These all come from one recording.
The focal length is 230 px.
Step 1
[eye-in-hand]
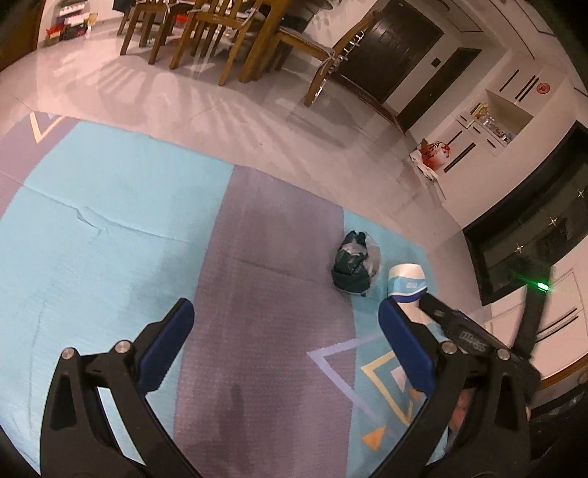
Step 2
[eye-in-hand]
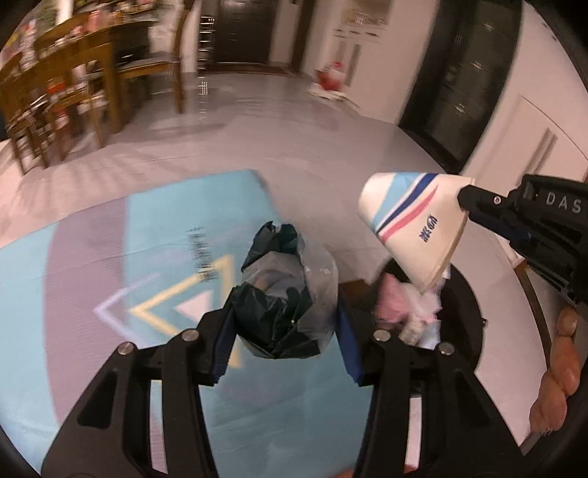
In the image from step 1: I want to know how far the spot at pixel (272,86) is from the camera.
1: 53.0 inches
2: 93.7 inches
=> 1
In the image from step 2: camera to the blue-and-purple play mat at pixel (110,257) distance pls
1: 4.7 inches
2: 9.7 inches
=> 2
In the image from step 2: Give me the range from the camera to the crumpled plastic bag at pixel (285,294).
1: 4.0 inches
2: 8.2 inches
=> 1
